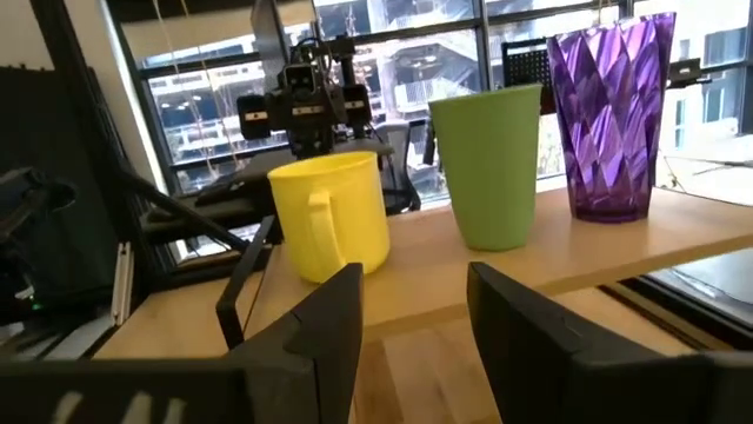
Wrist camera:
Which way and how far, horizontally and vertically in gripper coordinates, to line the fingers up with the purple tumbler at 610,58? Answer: Go 6.4 inches right and 2.6 inches up.
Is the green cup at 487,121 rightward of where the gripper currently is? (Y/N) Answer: Y.
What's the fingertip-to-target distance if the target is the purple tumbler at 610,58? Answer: Something like 11.0 inches.
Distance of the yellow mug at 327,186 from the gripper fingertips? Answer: 6.5 inches from the fingertips.
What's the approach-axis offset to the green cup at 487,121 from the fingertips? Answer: I'd say 7.0 inches.
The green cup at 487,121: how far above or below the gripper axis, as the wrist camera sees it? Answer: Just 0.9 inches up.
